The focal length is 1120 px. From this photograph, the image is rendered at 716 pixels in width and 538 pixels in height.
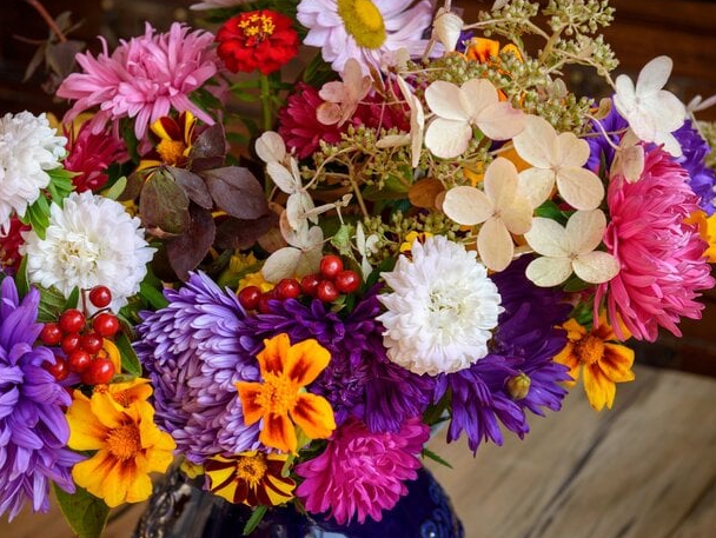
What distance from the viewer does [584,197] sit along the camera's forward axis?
1.73ft

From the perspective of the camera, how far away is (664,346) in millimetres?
1504

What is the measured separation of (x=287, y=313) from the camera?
1.76 feet

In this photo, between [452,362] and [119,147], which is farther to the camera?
[119,147]

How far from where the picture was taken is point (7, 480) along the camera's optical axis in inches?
20.6

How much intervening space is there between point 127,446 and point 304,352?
0.10 metres

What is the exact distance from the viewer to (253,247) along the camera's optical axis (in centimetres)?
64

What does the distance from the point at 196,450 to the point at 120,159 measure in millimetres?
187

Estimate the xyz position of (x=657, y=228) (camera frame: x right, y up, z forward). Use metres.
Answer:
(0.14, 0.02, 0.53)

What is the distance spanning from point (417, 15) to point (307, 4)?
0.08 m

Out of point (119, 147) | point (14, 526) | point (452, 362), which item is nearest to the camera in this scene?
point (452, 362)

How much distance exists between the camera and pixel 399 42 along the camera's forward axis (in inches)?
25.4

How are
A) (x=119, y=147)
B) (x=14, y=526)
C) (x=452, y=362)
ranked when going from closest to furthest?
(x=452, y=362) → (x=119, y=147) → (x=14, y=526)

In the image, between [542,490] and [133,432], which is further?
[542,490]

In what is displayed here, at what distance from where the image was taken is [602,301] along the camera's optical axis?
617 mm

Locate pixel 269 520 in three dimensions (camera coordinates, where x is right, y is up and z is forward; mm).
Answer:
(-52, -146, 652)

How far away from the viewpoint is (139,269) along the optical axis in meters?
0.54

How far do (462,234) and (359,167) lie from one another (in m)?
0.07

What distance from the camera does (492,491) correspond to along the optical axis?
95 centimetres

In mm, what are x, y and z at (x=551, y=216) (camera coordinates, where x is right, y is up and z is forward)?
(95, 26, 552)

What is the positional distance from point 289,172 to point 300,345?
0.10m

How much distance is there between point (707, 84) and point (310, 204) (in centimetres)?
98
